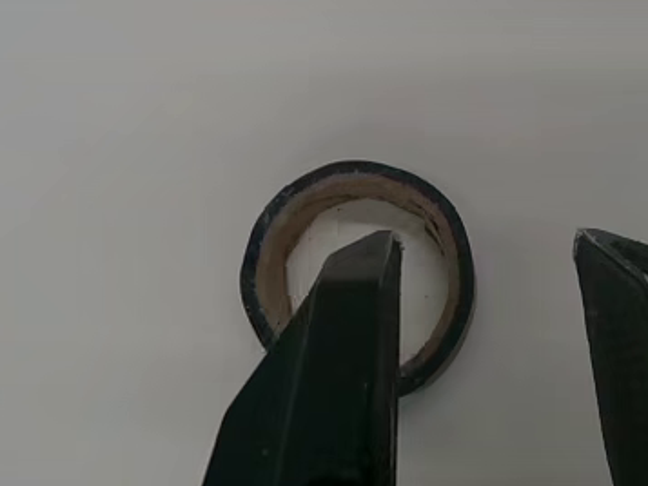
In camera coordinates, the tape roll at [362, 185] has a depth of 130 mm.
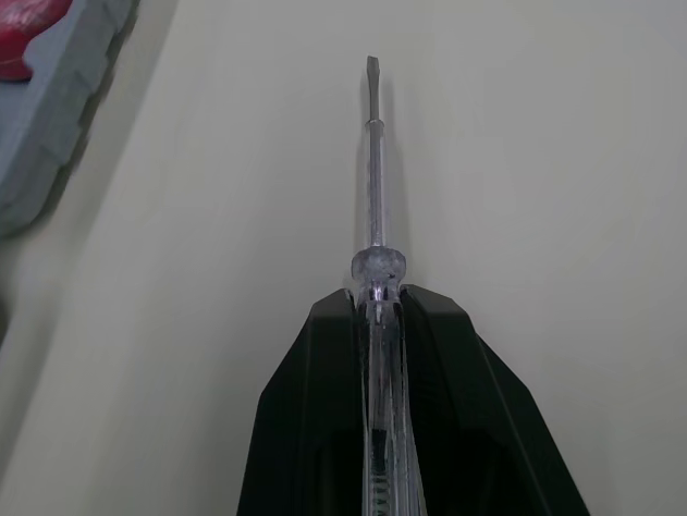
In camera coordinates, pixel [409, 301] has a depth of 87 mm.
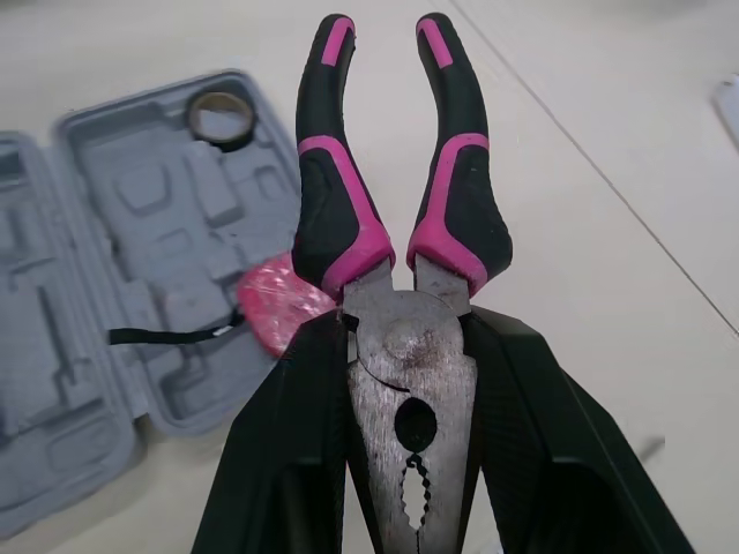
In camera coordinates, the pliers at [407, 346] has a depth of 81 mm.
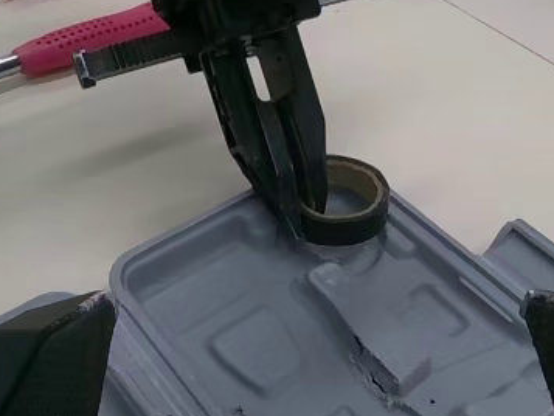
In camera coordinates, the tape roll at [359, 218] has a depth of 222 mm.
